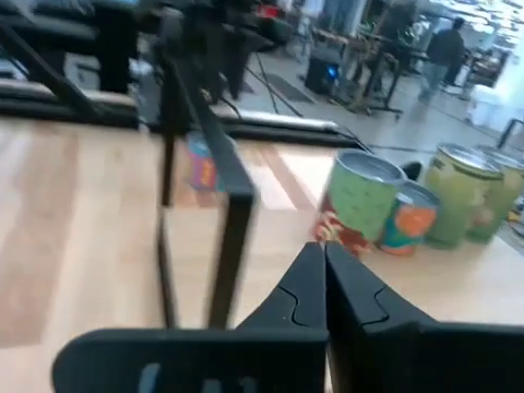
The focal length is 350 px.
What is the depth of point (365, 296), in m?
0.070
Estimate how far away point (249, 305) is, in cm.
25.9
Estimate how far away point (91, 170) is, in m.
0.443
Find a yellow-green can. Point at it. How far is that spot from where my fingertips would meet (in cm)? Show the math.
Where the fingertips would meet: at (318, 259), depth: about 10.9 cm
Yellow-green can: at (461, 178), depth: about 34.9 cm
Forward = object depth - fingertip depth = 34.9 - 10.9 = 24.0 cm
Right of the fingertips: about 16.5 cm
Down from the fingertips: about -4.0 cm
Straight-line distance = sqrt(forward^2 + right^2 + down^2) = sqrt(24.0^2 + 16.5^2 + (-4.0)^2) = 29.4 cm
